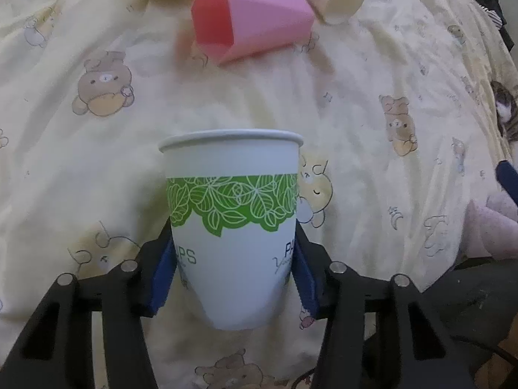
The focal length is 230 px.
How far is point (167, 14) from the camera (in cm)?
17.6
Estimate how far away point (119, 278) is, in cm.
6.9
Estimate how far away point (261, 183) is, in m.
0.084
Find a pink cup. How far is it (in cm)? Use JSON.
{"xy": [253, 21], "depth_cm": 13.6}
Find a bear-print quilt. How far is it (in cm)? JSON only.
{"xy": [45, 149], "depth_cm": 12.8}
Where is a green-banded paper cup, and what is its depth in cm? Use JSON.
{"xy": [232, 223], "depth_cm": 8.3}
